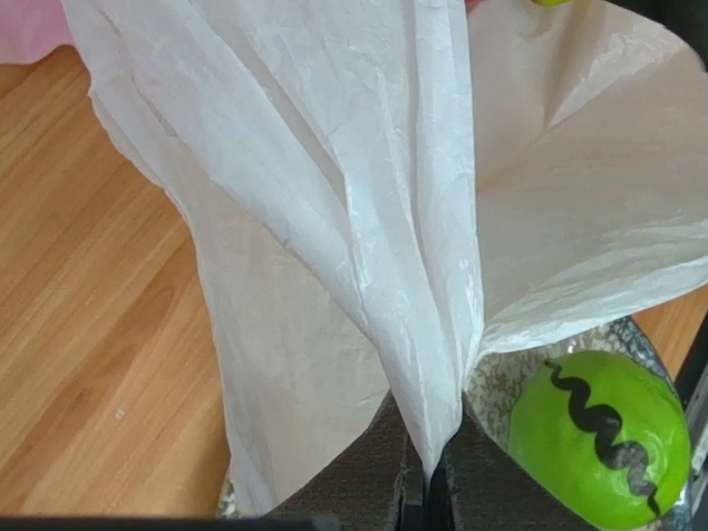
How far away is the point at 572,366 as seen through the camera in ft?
1.031

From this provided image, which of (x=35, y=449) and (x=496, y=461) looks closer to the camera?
(x=496, y=461)

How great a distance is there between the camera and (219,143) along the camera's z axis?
11.3 cm

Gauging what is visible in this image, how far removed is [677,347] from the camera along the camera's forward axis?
0.422 m

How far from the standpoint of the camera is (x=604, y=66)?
334 mm

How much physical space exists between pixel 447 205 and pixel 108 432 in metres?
0.209

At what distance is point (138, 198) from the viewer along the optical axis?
0.969 ft

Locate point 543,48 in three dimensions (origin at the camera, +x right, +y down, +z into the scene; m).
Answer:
(0.092, -0.105, 0.347)

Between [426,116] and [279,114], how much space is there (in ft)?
0.078

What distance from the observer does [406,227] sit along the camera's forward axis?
0.114 m

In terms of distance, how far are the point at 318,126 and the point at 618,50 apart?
10.39 inches

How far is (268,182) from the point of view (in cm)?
11.2

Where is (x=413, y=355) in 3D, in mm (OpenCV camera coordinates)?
(9, 13, 106)

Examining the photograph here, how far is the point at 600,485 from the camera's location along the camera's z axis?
28.7 centimetres

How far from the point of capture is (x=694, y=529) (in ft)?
1.357

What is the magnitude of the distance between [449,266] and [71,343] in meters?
0.204

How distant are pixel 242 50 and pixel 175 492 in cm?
22.2

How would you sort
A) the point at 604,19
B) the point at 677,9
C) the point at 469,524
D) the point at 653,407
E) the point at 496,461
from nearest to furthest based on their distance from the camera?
1. the point at 469,524
2. the point at 496,461
3. the point at 677,9
4. the point at 653,407
5. the point at 604,19

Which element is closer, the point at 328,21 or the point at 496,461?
the point at 496,461

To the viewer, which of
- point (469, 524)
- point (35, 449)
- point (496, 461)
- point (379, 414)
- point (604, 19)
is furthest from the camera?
point (604, 19)

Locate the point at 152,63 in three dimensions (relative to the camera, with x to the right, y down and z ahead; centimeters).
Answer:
(-3.1, -3.1, 11.8)

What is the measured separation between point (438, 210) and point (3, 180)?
0.211 m

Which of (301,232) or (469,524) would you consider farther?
(301,232)
